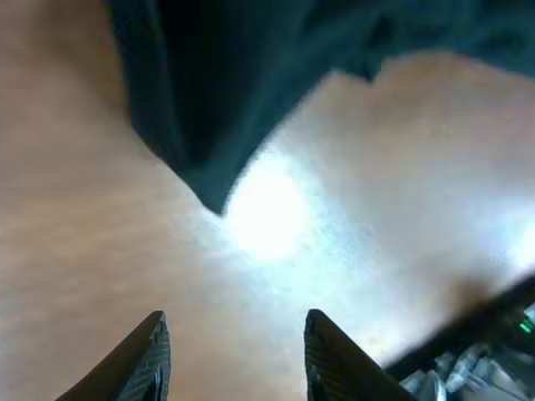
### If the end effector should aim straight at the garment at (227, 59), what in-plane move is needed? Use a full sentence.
To face the garment at (227, 59) head-on, the hand should translate 0.3 cm left and 6.2 cm up.

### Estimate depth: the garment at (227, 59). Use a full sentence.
The camera is separated from the garment at (227, 59) by 11.6 cm.

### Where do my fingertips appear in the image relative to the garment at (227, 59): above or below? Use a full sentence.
The fingertips appear below the garment at (227, 59) in the image.

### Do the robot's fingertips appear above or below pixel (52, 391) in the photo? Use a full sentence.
In the photo, the robot's fingertips are above pixel (52, 391).

